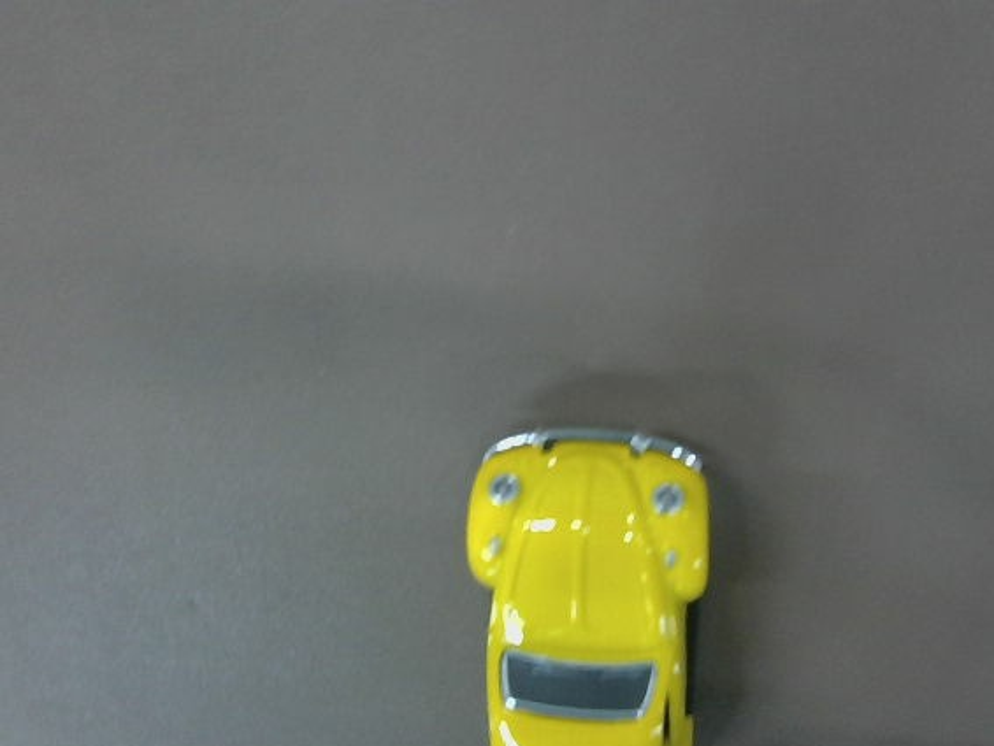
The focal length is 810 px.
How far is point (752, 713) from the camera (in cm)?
21.1
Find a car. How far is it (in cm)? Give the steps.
Position in the image: (587, 518)
Endpoints: (487, 635), (685, 635)
Size in the image = 685 - 487 = 198 px
Physical size ~ 4.3 cm
Depth = focal length * physical size / size in the image = 810 * 4.3 / 198 = 17.6 cm
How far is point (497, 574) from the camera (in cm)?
17.9
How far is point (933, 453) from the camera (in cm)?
17.5
